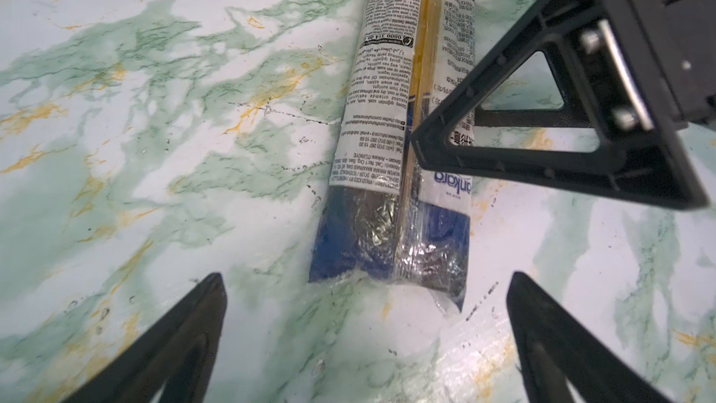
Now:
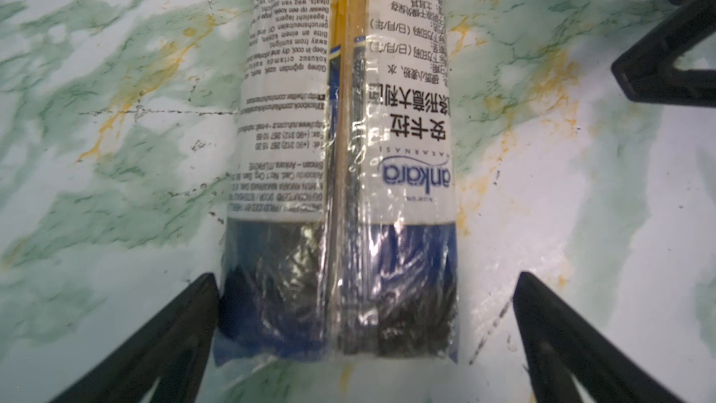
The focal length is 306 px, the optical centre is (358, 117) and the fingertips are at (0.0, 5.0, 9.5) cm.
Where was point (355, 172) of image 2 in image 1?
[419, 170]
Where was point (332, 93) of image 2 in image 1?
[408, 122]
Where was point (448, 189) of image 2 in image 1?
[468, 195]
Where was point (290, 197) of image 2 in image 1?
[380, 177]
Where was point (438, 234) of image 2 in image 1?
[462, 220]
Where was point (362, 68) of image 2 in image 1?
[427, 111]
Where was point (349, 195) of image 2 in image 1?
[414, 183]
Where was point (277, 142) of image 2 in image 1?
[374, 143]
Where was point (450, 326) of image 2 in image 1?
[462, 282]
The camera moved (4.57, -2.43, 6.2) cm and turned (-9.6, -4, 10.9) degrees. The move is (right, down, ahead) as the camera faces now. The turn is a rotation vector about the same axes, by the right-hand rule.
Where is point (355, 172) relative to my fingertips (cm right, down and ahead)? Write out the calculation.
Match in image 1: (419, 170)
Lens distortion: small
Without the rotation = (419, 170) rotated by (9.6, 4, -10.9) degrees = (445, 104)
Disparity in x = 445 - 355 = 90 px
Pixels from centre = 445 - 358 = 87 px
Depth = (focal length × move right - pixels from centre × move ahead) / disparity = (306 × 4.57 - 87 × 6.2) / 90 = (1398.42 - 539.4) / 90 = 859.02 / 90 = 9.5 cm
Right of the camera = (x - centre x) × depth / focal length = (355 - 358) × 9.5 / 306 = -0.1 cm
Down from the camera = (y - centre y) × depth / focal length = (172 - 117) × 9.5 / 306 = 1.7 cm
From the fingertips = (right, down, depth) - fingertips = (-0.1, 1.7, 9.5) - (0.0, 5.0, 9.5) = (-0.1, -3.3, 0.0) cm
Between the fingers? no
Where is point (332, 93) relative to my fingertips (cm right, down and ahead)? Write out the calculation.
Match in image 1: (408, 122)
Lens distortion: small
Without the rotation = (408, 122) rotated by (9.6, 4, -10.9) degrees = (426, 58)
Disparity in x = 426 - 332 = 94 px
Pixels from centre = 426 - 358 = 68 px
Depth = (focal length × move right - pixels from centre × move ahead) / disparity = (306 × 4.57 - 68 × 6.2) / 94 = (1398.42 - 421.6) / 94 = 976.82 / 94 = 10.4 cm
Right of the camera = (x - centre x) × depth / focal length = (332 - 358) × 10.4 / 306 = -0.9 cm
Down from the camera = (y - centre y) × depth / focal length = (93 - 117) × 10.4 / 306 = -0.8 cm
From the fingertips = (right, down, depth) - fingertips = (-0.9, -0.8, 10.4) - (0.0, 5.0, 9.5) = (-0.9, -5.8, 0.9) cm
Between the fingers? no
